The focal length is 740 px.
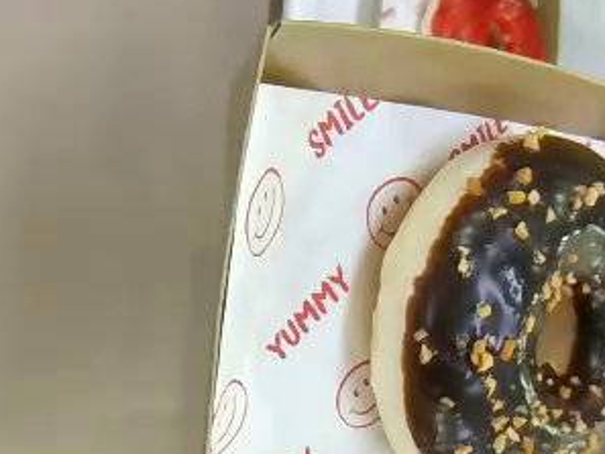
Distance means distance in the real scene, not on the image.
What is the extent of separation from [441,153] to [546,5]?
14.88 inches

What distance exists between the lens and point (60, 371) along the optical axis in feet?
1.302

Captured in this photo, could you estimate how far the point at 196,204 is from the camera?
0.425m

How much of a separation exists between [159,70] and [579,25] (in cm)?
33.3

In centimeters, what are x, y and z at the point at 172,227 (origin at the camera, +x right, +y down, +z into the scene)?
(-7.5, 0.0, 41.9)

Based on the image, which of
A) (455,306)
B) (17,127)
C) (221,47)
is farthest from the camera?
(221,47)

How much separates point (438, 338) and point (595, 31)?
48.4cm

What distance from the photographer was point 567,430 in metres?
0.168

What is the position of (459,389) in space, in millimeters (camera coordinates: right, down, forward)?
(34, 34, 152)

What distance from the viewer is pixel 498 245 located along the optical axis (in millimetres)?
154

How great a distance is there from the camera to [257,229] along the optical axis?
0.152 meters

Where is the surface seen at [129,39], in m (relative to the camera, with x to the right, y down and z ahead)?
(-0.094, -0.107, 0.399)

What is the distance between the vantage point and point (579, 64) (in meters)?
0.542

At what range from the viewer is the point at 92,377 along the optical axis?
0.406 m

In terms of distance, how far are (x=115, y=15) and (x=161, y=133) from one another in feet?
0.240

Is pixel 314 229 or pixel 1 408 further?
pixel 1 408

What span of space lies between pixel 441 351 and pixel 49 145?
0.296 metres

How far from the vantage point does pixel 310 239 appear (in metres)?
0.158

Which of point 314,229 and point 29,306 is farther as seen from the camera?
point 29,306

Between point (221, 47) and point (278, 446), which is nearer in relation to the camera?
point (278, 446)

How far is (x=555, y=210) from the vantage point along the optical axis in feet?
0.533

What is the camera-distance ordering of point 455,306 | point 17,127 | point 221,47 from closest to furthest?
point 455,306 → point 17,127 → point 221,47

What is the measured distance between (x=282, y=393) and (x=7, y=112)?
0.283 meters
